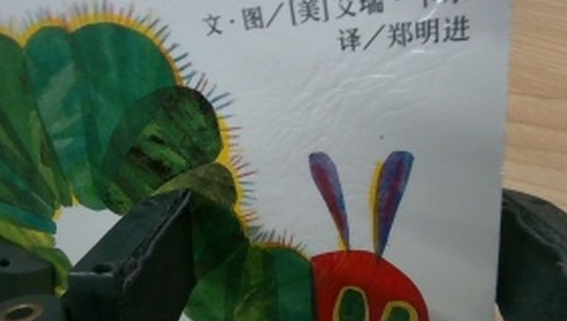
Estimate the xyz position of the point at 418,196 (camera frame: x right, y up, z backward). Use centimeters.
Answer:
(2.3, -0.6, -7.2)

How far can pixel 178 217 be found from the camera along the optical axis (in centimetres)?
8.4

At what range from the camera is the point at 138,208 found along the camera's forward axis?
82 mm

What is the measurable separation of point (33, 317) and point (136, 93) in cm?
4.4

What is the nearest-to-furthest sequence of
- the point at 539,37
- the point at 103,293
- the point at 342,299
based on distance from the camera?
the point at 103,293
the point at 342,299
the point at 539,37

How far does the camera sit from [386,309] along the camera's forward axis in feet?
0.276

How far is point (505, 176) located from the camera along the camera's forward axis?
148 mm

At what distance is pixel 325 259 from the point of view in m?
0.082

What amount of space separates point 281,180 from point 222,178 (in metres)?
0.012

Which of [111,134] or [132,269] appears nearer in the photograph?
[132,269]

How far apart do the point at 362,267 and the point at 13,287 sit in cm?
9.9

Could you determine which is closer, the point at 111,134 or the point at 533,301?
the point at 533,301

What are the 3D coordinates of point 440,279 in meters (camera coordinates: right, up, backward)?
(0.028, -0.021, -0.076)

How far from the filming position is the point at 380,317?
0.088 metres

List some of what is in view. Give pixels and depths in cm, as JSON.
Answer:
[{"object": "cover", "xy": [277, 67], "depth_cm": 7.4}]

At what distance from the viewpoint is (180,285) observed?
8.4cm

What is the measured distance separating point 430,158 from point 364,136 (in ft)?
0.037

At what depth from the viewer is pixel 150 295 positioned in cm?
7.0
